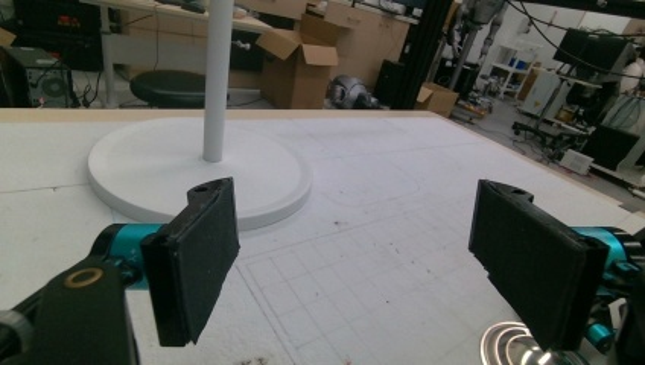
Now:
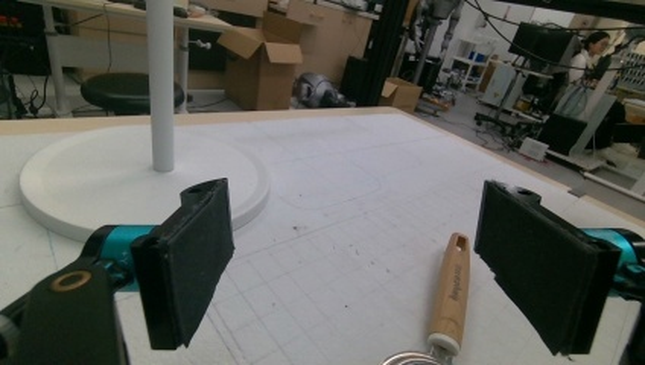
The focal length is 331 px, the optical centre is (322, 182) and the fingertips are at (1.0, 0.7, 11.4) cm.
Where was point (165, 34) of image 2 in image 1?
[224, 34]
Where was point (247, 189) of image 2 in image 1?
[290, 183]
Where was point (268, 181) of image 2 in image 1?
[310, 177]
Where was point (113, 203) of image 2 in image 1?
[168, 188]
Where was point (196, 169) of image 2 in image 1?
[243, 161]
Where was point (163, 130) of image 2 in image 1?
[215, 122]
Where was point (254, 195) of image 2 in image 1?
[297, 189]
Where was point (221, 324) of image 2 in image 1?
[267, 308]
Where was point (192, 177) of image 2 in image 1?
[239, 168]
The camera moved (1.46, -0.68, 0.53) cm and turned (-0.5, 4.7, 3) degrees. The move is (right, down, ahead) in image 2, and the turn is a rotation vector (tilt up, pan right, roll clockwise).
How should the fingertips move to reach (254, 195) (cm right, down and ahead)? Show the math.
Match in image 1: (297, 189)
Lens distortion: small
Without the rotation = (297, 189) rotated by (0.5, -4.7, -3) degrees = (270, 188)
Disparity in x = 270 − 254 = 16 px
Pixels from centre = 270 − 322 = -52 px
Depth = (focal length × move right − pixels from centre × move ahead) / disparity = (331 × 1.46 − (-52) × 0.53) / 16 = (483.26 − (-27.56)) / 16 = 510.82 / 16 = 31.9 cm
Right of the camera = (x − centre x) × depth / focal length = (254 − 322) × 31.9 / 331 = -6.6 cm
Down from the camera = (y − centre y) × depth / focal length = (195 − 182) × 31.9 / 331 = 1.3 cm
From the fingertips = (right, down, depth) − fingertips = (-6.6, 1.3, 31.9) − (1.0, 0.7, 11.4) = (-7.6, 0.6, 20.5) cm
Would the fingertips close on that exact spot? no
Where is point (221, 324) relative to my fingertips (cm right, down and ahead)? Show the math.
Match in image 1: (267, 308)
Lens distortion: small
Without the rotation = (267, 308) rotated by (0.5, -4.7, -3) degrees = (246, 310)
Disparity in x = 246 − 221 = 25 px
Pixels from centre = 246 − 322 = -76 px
Depth = (focal length × move right − pixels from centre × move ahead) / disparity = (331 × 1.46 − (-76) × 0.53) / 25 = (483.26 − (-40.28)) / 25 = 523.54 / 25 = 20.9 cm
Right of the camera ≈ -6.5 cm
Down from the camera ≈ 9.1 cm
From the fingertips = (right, down, depth) − fingertips = (-6.5, 9.1, 20.9) − (1.0, 0.7, 11.4) = (-7.5, 8.4, 9.5) cm
Would the fingertips close on that exact spot? no
